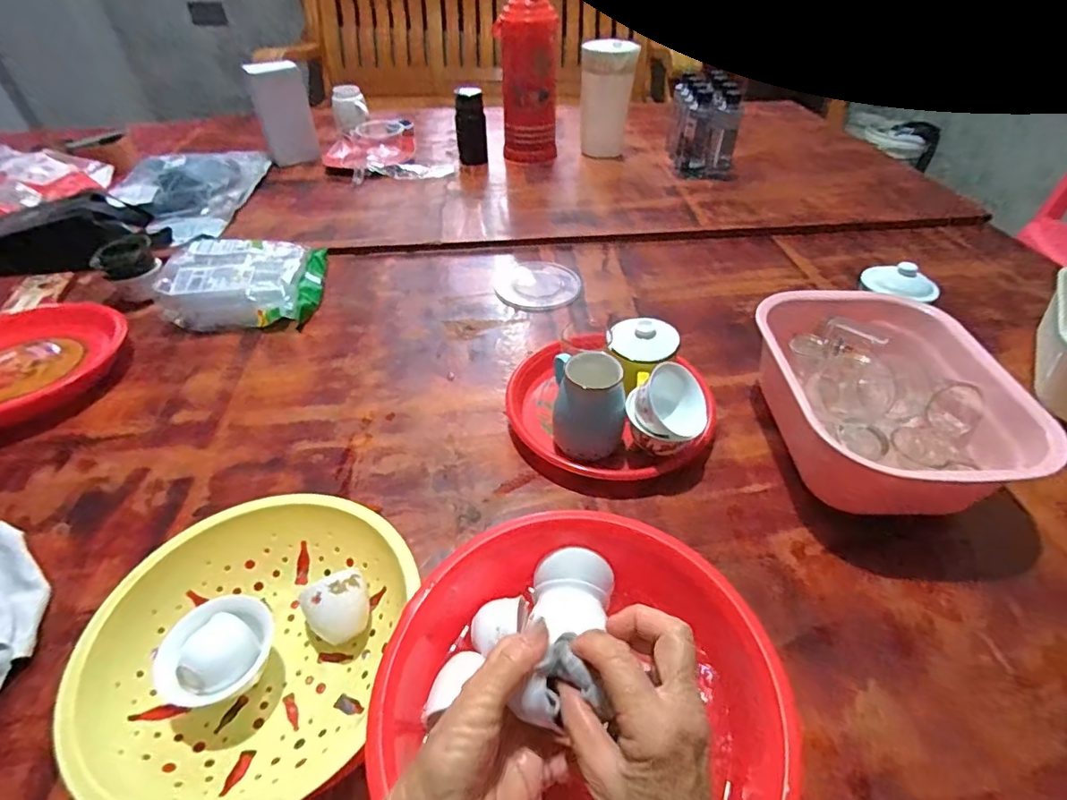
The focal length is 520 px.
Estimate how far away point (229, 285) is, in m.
0.81
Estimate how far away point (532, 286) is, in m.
0.89
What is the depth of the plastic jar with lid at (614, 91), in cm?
122.3
